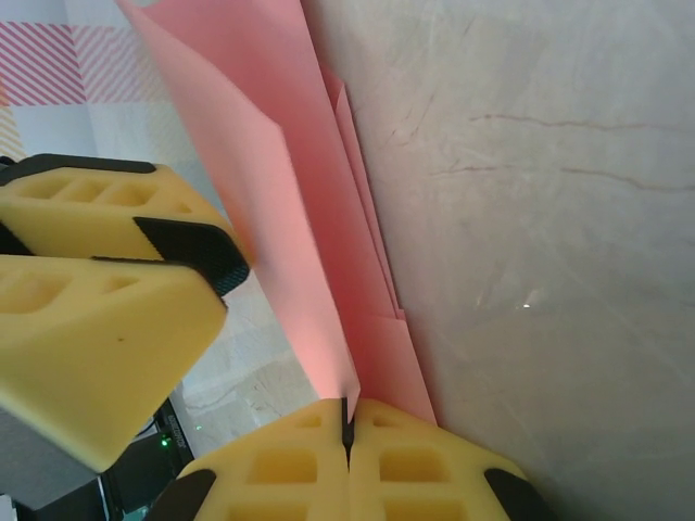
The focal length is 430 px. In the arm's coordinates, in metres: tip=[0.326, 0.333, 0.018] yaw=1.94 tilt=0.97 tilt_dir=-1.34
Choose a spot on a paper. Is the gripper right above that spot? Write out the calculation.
Paper: at (237, 64)
Spot straight below the gripper: (374, 410)
Error right in the image ≈ -0.034 m
Error up in the image ≈ 0.073 m
Image right, in the arm's axes = (cos(yaw), sin(yaw)) = (cos(1.94), sin(1.94)) = (-0.361, 0.933)
Image up, in the arm's axes = (-sin(yaw), cos(yaw)) = (-0.933, -0.361)
Move = error right × image right + error up × image up = -0.034 × (-0.361, 0.933) + 0.073 × (-0.933, -0.361) = (-0.056, -0.058) m
Target = tip + move = (0.326, 0.333) + (-0.056, -0.058) = (0.270, 0.275) m
Length of the move = √((-0.056)² + (-0.058)²) = 0.081 m
Lined up (within 0.02 m)? 0.081 ≥ 0.02, so no
